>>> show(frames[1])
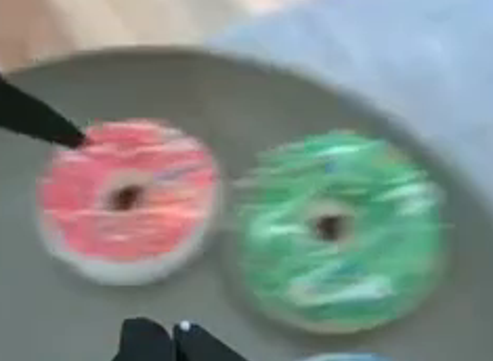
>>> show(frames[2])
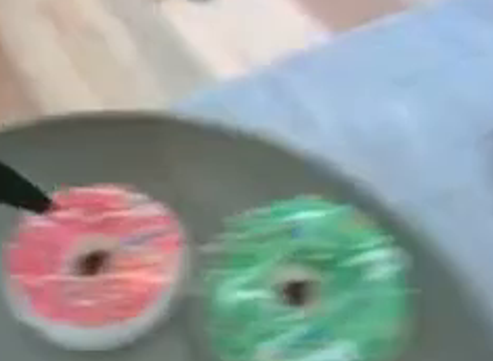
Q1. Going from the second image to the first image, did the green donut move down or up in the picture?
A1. Up

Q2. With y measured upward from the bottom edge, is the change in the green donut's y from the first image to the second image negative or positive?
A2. Negative

